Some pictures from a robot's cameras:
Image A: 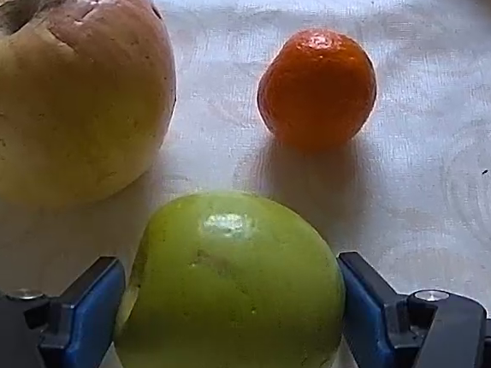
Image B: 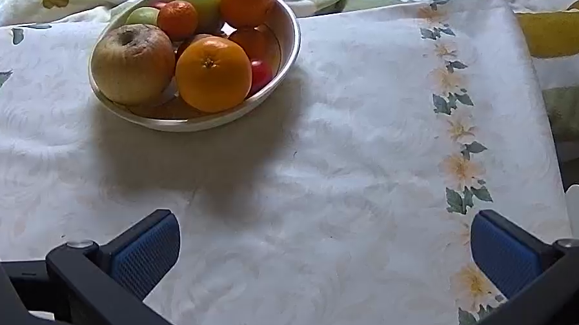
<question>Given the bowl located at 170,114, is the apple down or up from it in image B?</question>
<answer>up</answer>
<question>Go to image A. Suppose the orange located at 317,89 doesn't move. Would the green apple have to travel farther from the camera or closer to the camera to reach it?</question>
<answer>farther</answer>
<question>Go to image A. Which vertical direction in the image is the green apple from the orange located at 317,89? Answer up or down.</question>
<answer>down</answer>
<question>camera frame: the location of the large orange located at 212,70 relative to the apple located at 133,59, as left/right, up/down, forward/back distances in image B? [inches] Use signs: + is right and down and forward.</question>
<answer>2.6, 0.4, -0.4</answer>
